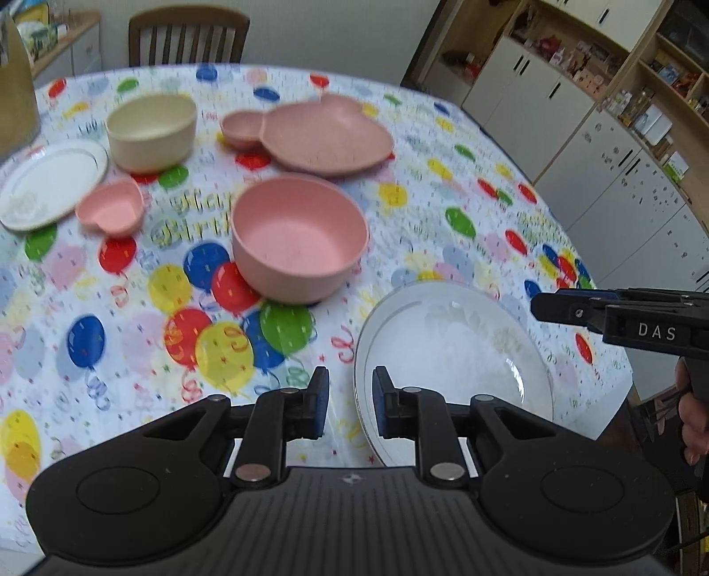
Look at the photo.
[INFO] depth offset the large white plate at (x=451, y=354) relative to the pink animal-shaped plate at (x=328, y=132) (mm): -148
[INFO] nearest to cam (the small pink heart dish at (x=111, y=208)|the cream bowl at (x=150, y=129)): small pink heart dish
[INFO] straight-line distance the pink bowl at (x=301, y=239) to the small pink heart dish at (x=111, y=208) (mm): 206
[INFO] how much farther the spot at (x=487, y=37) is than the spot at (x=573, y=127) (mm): 528
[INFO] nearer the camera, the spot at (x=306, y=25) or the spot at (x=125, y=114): spot at (x=125, y=114)
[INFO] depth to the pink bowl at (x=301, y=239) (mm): 319
